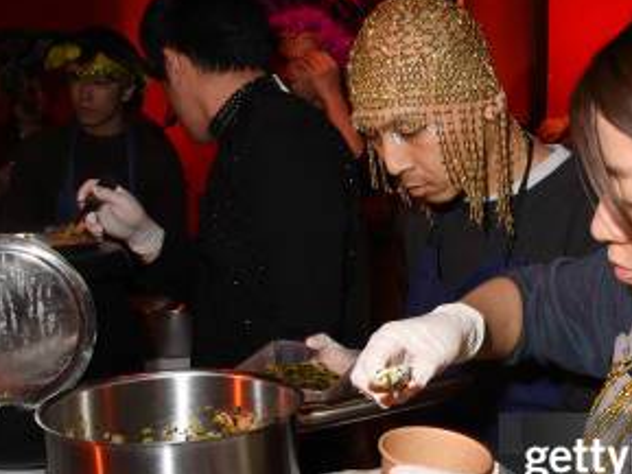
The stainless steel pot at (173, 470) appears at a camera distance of 0.9m.
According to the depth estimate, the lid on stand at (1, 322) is 1.3m from the camera.
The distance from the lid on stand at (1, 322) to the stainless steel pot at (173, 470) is 0.5m.
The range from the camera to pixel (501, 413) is 1.6m.
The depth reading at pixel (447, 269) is 1.7m.
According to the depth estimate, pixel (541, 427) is 1.5m from the camera.
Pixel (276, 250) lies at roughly 1.8m from the camera.
